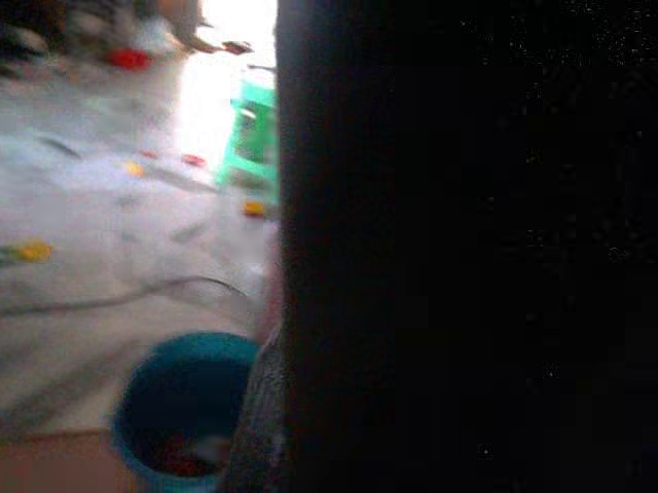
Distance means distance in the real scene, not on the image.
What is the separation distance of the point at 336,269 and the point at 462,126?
0.93 inches

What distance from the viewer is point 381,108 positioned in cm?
5.0

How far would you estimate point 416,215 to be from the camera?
5.4 centimetres

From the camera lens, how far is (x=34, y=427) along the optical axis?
79.5 cm

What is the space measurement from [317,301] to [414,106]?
2.8 cm

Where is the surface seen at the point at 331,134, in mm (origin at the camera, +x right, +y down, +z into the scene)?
(0, -13, 51)

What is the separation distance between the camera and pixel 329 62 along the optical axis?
4.9 cm

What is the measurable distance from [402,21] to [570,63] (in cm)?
2.1

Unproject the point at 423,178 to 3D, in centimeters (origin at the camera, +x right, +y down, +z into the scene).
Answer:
(1.2, -0.8, 5.2)

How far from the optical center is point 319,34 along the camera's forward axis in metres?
0.048

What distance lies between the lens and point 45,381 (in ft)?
2.806

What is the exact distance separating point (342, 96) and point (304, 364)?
0.036 m

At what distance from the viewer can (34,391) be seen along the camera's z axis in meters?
0.838

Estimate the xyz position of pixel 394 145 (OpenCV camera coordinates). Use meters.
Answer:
(0.008, -0.012, 0.051)

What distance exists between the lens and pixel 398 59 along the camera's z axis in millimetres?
49

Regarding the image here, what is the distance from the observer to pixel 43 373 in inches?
34.03
